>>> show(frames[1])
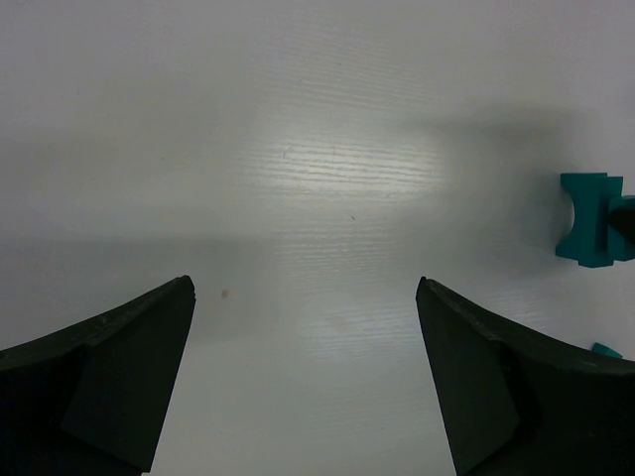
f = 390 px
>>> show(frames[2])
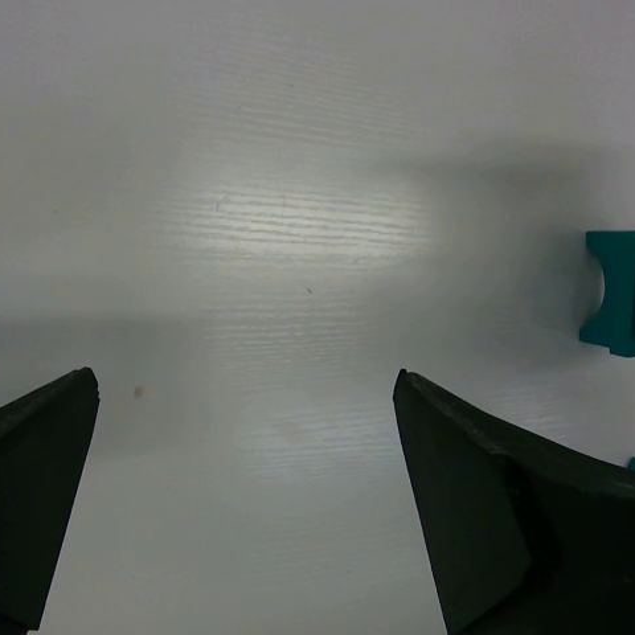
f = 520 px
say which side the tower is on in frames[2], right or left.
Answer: Right
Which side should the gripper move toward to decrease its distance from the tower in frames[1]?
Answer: Right
